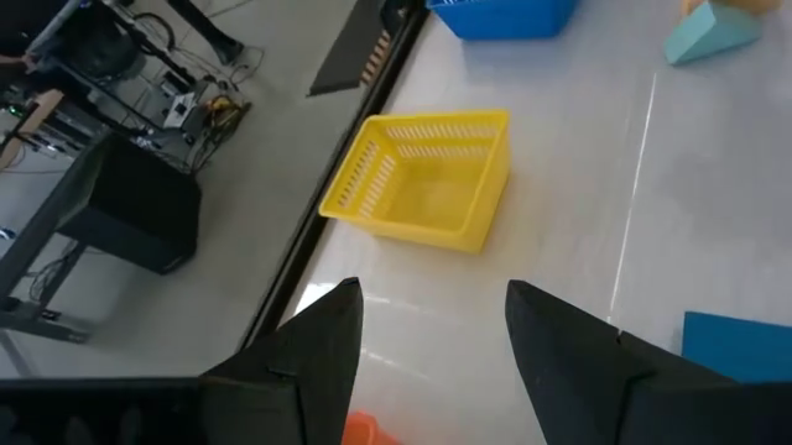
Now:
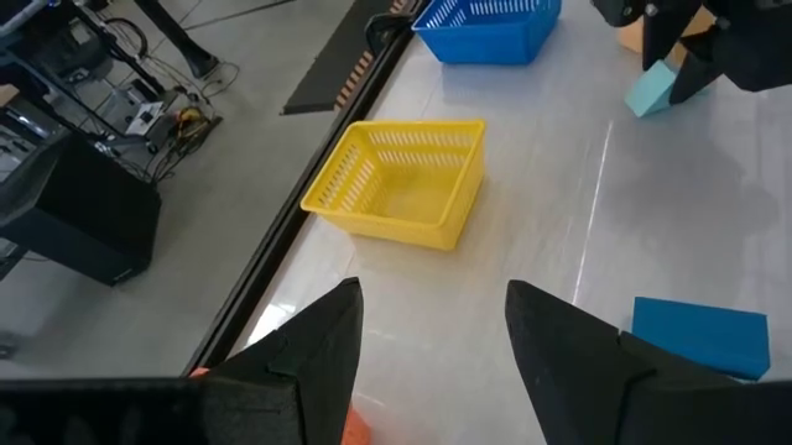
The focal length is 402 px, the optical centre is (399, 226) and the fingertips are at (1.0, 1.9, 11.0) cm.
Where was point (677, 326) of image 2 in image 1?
[736, 349]
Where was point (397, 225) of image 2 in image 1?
[420, 231]
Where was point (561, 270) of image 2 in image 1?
[597, 275]
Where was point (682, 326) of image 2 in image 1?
[742, 349]
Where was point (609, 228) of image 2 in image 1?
[652, 223]
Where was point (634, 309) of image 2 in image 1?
[684, 325]
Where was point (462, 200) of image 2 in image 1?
[486, 201]
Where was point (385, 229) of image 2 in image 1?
[408, 233]
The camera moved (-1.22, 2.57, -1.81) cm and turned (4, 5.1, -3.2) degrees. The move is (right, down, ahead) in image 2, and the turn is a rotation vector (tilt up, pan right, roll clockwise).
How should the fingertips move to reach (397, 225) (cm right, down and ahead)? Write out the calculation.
Same point in image 1: (420, 231)
Lens distortion: small
With the camera's turn undone = (420, 231) rotated by (-4, -5.1, 3.2) degrees = (383, 259)
Shift in y = 259 - 225 = 34 px
Pixels from centre = 259 - 226 = 33 px
Depth = (focal length * move down - pixels from centre * move ahead) / shift = (402 * 2.57 - 33 * (-1.81)) / 34 = (1033.14 - (-59.73)) / 34 = 1092.87 / 34 = 32.1 cm
Right of the camera = (x - centre x) * depth / focal length = (397 - 399) * 32.1 / 402 = -0.2 cm
Down from the camera = (y - centre y) * depth / focal length = (225 - 226) * 32.1 / 402 = -0.1 cm
Offset = (right, down, depth) - fingertips = (-0.2, -0.1, 32.1) - (1.0, 1.9, 11.0) = (-1.2, -2.0, 21.1) cm
Is that point where the fingertips would close? no
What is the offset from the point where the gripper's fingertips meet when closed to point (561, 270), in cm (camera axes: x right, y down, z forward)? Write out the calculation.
Same point in image 1: (597, 275)
Lens distortion: small
With the camera's turn undone = (597, 275) rotated by (-4, -5.1, 3.2) degrees = (553, 311)
Shift in y = 311 - 270 = 41 px
Pixels from centre = 311 - 226 = 85 px
Depth = (focal length * move down - pixels from centre * move ahead) / shift = (402 * 2.57 - 85 * (-1.81)) / 41 = (1033.14 - (-153.85)) / 41 = 1186.99 / 41 = 29.0 cm
Right of the camera = (x - centre x) * depth / focal length = (561 - 399) * 29.0 / 402 = 11.7 cm
Down from the camera = (y - centre y) * depth / focal length = (270 - 226) * 29.0 / 402 = 3.2 cm
Offset = (right, down, depth) - fingertips = (11.7, 3.2, 29.0) - (1.0, 1.9, 11.0) = (10.7, 1.3, 18.0) cm
Is that point where the fingertips would close? no
